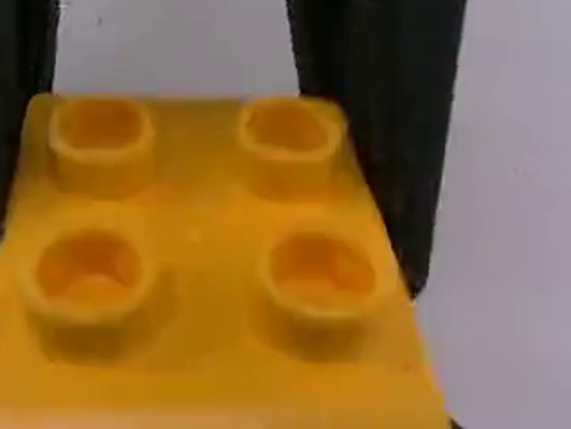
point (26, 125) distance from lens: 73mm
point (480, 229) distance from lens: 154mm
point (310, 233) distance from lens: 65mm
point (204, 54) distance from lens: 185mm
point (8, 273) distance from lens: 58mm
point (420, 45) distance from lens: 65mm
